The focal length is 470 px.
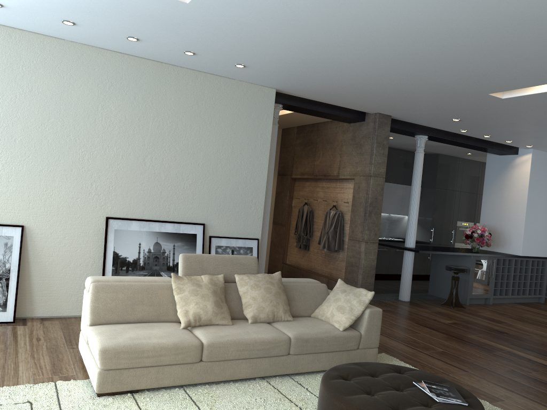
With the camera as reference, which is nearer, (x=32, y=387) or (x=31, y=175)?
(x=32, y=387)

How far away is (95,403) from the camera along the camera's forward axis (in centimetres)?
320

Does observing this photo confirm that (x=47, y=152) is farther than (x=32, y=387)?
Yes

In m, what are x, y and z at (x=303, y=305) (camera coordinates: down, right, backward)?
(1.00, 0.30, -4.72)

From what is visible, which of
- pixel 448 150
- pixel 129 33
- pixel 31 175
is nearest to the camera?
pixel 129 33

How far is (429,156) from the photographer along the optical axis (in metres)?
11.3

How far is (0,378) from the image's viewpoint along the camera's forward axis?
11.5ft

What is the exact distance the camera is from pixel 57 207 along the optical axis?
16.8 feet

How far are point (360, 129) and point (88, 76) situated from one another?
4128 millimetres

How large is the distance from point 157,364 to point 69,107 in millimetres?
3081

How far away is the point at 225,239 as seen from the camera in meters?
6.06

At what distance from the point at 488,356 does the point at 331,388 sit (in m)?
3.17

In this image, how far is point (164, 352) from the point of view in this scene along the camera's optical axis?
3.49m

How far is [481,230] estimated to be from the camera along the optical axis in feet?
29.5

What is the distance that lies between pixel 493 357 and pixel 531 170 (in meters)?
5.08

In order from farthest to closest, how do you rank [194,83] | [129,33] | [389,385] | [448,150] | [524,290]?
[448,150], [524,290], [194,83], [129,33], [389,385]

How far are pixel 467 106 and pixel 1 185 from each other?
5607mm

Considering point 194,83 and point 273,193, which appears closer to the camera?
point 194,83

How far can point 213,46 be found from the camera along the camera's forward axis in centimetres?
477

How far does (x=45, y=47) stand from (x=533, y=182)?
8.58 m

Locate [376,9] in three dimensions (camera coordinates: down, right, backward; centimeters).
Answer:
(-145, 77, -351)

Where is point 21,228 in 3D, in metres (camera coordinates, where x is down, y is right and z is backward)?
(0.25, -2.63, -4.94)

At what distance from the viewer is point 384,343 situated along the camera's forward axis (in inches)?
215
